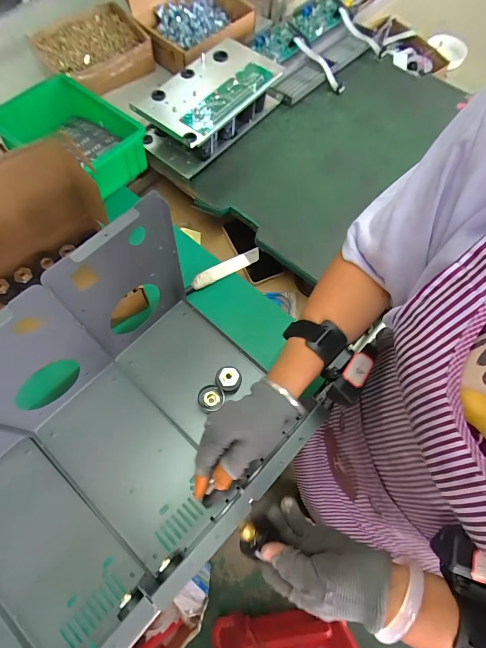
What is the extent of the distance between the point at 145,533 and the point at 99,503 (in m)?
0.074

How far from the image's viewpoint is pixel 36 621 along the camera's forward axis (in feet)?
1.067

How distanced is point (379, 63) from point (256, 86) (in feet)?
1.332

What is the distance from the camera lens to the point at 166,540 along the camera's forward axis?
379 mm

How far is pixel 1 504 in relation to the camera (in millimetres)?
389

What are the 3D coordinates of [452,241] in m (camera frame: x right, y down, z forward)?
(0.137, -0.052, 0.237)

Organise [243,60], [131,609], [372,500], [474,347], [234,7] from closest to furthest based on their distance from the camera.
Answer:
[474,347], [131,609], [372,500], [243,60], [234,7]

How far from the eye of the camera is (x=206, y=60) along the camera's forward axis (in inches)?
26.49

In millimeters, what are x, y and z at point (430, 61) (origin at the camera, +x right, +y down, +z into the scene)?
(478, -664, 989)

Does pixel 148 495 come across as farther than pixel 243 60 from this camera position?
No

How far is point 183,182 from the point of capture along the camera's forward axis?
641mm

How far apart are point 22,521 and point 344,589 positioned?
415 millimetres

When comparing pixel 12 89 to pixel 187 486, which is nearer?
pixel 187 486

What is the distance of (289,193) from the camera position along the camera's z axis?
2.264ft

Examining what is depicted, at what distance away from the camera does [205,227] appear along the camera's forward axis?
698 mm

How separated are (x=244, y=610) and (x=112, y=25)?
1543 mm

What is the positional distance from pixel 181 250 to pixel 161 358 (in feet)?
0.640

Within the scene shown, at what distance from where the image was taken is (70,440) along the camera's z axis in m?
0.426

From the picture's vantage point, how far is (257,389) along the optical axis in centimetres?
33.8

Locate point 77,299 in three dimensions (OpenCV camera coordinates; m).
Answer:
(-0.179, -0.024, 0.340)

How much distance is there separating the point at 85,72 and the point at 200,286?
505 mm

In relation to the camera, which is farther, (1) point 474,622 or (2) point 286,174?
(2) point 286,174

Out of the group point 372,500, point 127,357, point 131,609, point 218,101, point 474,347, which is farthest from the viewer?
point 218,101
